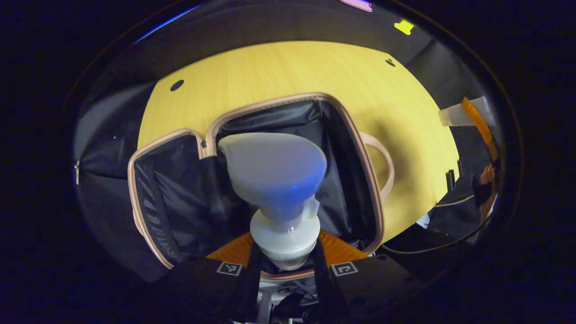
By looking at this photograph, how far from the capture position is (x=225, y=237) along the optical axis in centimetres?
19.1

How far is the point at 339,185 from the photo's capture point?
0.23 meters

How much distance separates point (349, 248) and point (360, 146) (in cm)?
15.1

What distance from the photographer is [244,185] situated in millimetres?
56

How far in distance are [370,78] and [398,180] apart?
304 mm

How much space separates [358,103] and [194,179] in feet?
1.18

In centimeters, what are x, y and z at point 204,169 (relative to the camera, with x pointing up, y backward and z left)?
(-0.8, -19.9, 13.5)

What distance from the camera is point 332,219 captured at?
0.22 m

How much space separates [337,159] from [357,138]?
57 mm

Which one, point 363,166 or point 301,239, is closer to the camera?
point 301,239

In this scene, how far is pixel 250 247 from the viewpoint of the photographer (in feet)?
0.32

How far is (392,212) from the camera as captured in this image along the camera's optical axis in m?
0.24

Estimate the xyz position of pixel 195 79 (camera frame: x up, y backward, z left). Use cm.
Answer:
(26.7, -26.5, 26.5)

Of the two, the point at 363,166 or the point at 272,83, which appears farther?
the point at 272,83

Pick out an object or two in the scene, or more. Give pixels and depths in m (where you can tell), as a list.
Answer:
- white pump bottle (276, 180)
- yellow wooden tabletop (279, 71): 0.265 m

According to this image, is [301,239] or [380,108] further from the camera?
[380,108]

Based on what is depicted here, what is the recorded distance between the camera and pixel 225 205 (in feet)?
0.66

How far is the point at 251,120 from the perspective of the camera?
0.22m
